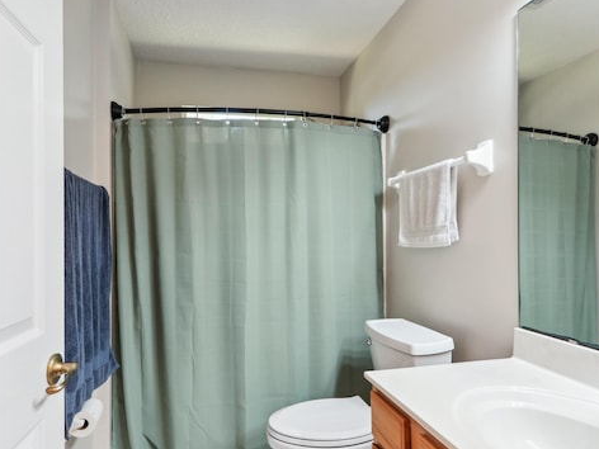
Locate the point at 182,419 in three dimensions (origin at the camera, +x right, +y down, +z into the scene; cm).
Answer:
(-59, 98, 182)

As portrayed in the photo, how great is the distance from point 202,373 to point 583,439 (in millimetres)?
1549

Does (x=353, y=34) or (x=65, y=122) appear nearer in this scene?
(x=65, y=122)

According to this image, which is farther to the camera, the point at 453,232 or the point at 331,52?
the point at 331,52

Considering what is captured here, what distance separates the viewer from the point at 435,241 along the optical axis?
5.01 ft

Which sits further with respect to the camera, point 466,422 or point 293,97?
point 293,97

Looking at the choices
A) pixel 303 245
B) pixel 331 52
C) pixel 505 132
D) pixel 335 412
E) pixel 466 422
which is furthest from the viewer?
pixel 331 52

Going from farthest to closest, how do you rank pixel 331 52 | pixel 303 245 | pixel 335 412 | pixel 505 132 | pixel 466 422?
pixel 331 52 → pixel 303 245 → pixel 335 412 → pixel 505 132 → pixel 466 422

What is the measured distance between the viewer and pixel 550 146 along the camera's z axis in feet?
3.82

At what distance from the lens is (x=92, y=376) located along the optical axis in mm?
1379

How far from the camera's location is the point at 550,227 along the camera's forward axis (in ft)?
3.84

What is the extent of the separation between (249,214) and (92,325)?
34.6 inches

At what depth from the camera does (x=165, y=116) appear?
2.36 metres

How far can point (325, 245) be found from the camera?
2017 mm

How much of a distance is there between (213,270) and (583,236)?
1.51 metres

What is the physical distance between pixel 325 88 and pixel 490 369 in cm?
226

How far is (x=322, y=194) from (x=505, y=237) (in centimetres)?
96

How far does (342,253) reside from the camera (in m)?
2.05

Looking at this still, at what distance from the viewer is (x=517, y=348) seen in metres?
1.23

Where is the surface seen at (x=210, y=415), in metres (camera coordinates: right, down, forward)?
(-0.46, 0.97, 1.85)

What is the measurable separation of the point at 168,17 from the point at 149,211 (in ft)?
3.49

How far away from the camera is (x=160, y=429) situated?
183 centimetres

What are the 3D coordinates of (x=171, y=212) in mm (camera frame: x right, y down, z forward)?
(-646, -59, 1855)
